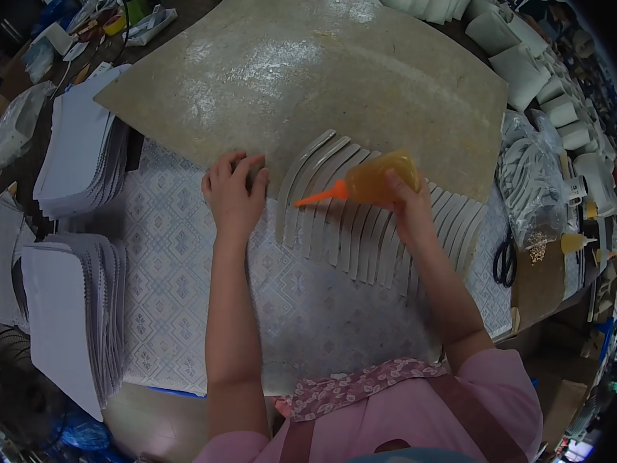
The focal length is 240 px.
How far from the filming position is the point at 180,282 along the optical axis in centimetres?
34.4

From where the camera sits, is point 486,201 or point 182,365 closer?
point 182,365

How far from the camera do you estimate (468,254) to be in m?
0.41

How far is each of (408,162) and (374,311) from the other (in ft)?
0.80

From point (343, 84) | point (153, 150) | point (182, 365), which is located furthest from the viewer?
point (343, 84)

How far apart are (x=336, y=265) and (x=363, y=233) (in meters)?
0.07

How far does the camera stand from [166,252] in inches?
13.58

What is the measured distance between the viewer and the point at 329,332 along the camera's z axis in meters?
0.36

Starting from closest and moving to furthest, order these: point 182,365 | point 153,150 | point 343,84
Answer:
point 182,365 < point 153,150 < point 343,84

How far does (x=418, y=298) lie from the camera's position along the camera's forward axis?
392mm

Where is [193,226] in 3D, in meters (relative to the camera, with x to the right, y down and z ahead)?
(-0.187, -0.010, 0.355)

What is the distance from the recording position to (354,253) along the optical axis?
0.38m

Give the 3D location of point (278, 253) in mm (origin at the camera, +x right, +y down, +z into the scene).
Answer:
(-47, 34, 369)

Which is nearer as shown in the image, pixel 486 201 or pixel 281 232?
pixel 281 232

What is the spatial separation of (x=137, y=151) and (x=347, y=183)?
0.39 meters

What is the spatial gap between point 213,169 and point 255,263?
0.528 ft

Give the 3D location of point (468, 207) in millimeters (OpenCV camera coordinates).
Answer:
(335, -51, 411)

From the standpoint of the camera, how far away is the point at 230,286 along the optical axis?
0.30m

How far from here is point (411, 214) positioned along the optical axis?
303mm

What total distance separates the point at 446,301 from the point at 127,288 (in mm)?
553

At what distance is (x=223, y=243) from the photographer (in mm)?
311

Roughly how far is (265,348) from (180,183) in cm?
31.3

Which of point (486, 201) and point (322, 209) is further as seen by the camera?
point (486, 201)
